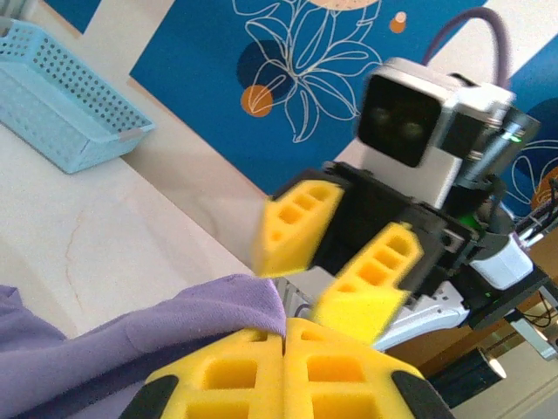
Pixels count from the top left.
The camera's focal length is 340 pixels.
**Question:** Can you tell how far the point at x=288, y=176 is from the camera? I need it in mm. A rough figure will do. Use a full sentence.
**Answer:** The estimated depth of the point at x=288, y=176 from the camera is 704 mm.

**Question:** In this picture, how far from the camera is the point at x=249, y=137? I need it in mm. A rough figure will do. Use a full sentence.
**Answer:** Seen from the camera, the point at x=249, y=137 lies at a depth of 687 mm.

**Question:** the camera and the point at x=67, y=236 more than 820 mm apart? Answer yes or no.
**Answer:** no

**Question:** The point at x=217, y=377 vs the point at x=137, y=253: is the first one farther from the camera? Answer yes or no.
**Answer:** no

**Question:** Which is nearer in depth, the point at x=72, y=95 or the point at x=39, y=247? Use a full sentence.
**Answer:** Weighing the point at x=72, y=95 against the point at x=39, y=247 for camera distance, the nearer is the point at x=39, y=247.

